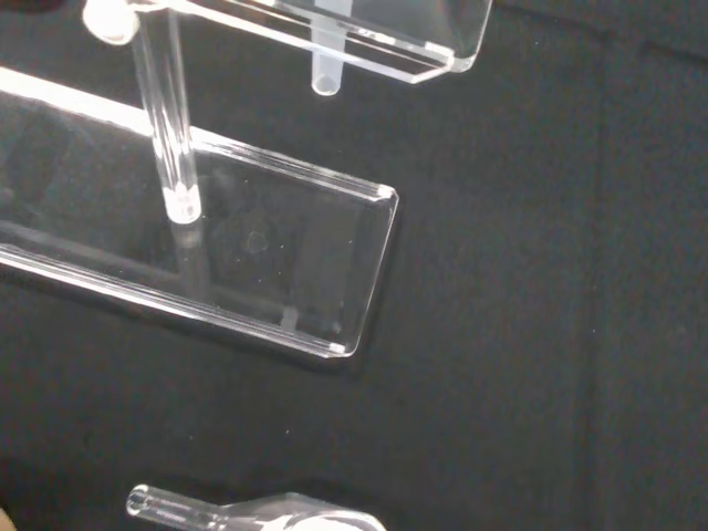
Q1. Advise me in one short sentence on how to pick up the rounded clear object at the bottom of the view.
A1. Grip its narrow tubular end gently but firmly, since it may be fragile.

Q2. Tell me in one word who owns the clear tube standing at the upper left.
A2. Unknown

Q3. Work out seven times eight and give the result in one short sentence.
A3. Seven times eight is fifty-six.

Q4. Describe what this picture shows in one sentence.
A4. Several clear, transparent items, including flat rectangular pieces with raised edges, upright tubes and a rounded piece with a tubular end, are seen against a dark cloth-like surface.

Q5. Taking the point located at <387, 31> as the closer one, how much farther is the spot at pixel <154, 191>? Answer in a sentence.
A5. The spot at pixel <154, 191> is 18.0 centimetres farther back.

